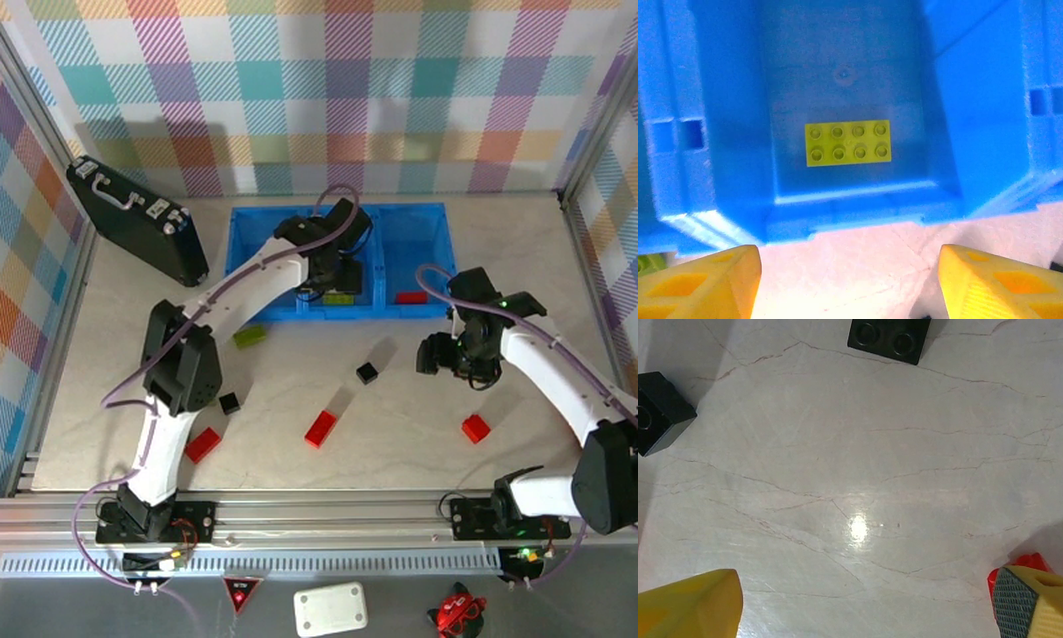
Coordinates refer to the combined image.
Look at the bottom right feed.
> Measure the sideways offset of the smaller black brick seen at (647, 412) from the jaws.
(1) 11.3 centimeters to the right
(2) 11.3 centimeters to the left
2
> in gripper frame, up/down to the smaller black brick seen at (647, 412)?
1.5 centimeters up.
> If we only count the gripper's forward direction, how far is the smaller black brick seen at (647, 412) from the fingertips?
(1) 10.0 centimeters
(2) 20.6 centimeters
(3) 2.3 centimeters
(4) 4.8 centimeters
1
